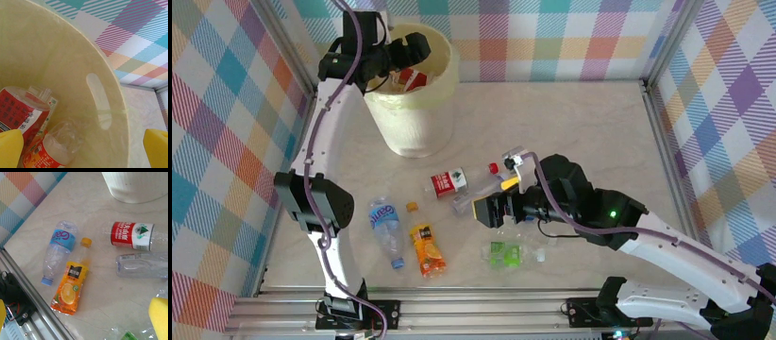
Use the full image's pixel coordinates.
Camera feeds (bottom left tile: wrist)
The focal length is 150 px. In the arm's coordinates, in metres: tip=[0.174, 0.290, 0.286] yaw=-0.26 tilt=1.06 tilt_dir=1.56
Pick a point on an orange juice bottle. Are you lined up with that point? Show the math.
Orange juice bottle: pixel (70, 287)
Going straight down, the gripper lands at: (130, 329)
Error right in the image ≈ -0.114 m
Error up in the image ≈ 0.090 m
Image right, in the arm's axes = (cos(yaw), sin(yaw)) = (cos(-0.26), sin(-0.26)) = (0.966, -0.257)
Image up, in the arm's axes = (-sin(yaw), cos(yaw)) = (0.257, 0.966)
Move = error right * image right + error up * image up = -0.114 * (0.966, -0.257) + 0.090 * (0.257, 0.966) = (-0.087, 0.116) m
Goal = tip + move = (0.174, 0.290) + (-0.087, 0.116) = (0.087, 0.406) m
Distance to move = sqrt((-0.087)^2 + 0.116^2) = 0.145 m
Lined up (within 0.02 m)? 0.145 >= 0.02, so no
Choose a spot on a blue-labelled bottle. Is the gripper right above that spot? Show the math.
Blue-labelled bottle: pixel (57, 250)
Going straight down, the gripper lands at: (130, 329)
Error right in the image ≈ -0.155 m
Error up in the image ≈ 0.202 m
Image right, in the arm's axes = (cos(yaw), sin(yaw)) = (cos(-0.26), sin(-0.26)) = (0.966, -0.257)
Image up, in the arm's axes = (-sin(yaw), cos(yaw)) = (0.257, 0.966)
Move = error right * image right + error up * image up = -0.155 * (0.966, -0.257) + 0.202 * (0.257, 0.966) = (-0.098, 0.235) m
Goal = tip + move = (0.174, 0.290) + (-0.098, 0.235) = (0.076, 0.525) m
Distance to move = sqrt((-0.098)^2 + 0.235^2) = 0.255 m
Lined up (within 0.02 m)? 0.255 >= 0.02, so no
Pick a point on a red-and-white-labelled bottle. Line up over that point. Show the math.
Red-and-white-labelled bottle: pixel (133, 236)
Going straight down, the gripper lands at: (130, 329)
Error right in the image ≈ 0.051 m
Error up in the image ≈ 0.183 m
Image right, in the arm's axes = (cos(yaw), sin(yaw)) = (cos(-0.26), sin(-0.26)) = (0.966, -0.257)
Image up, in the arm's axes = (-sin(yaw), cos(yaw)) = (0.257, 0.966)
Move = error right * image right + error up * image up = 0.051 * (0.966, -0.257) + 0.183 * (0.257, 0.966) = (0.096, 0.164) m
Goal = tip + move = (0.174, 0.290) + (0.096, 0.164) = (0.270, 0.454) m
Distance to move = sqrt(0.096^2 + 0.164^2) = 0.190 m
Already lined up (within 0.02 m)? 0.190 >= 0.02, so no
